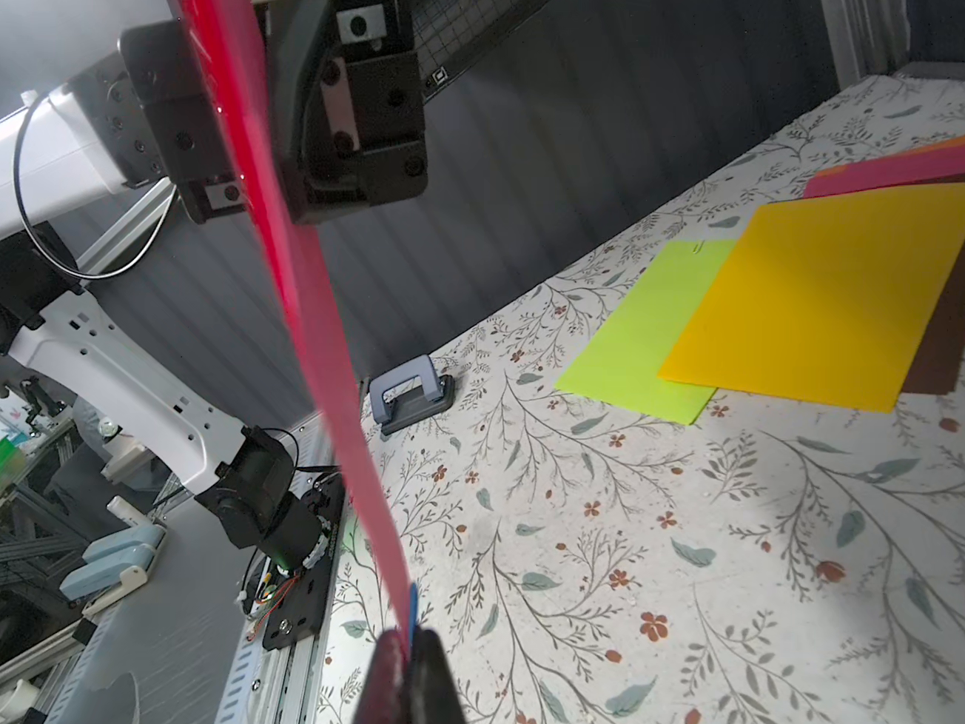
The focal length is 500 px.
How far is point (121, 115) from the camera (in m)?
0.27
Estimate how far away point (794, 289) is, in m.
0.40
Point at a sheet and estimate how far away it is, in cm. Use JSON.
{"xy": [809, 320], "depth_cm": 36.8}
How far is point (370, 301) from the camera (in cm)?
75.6
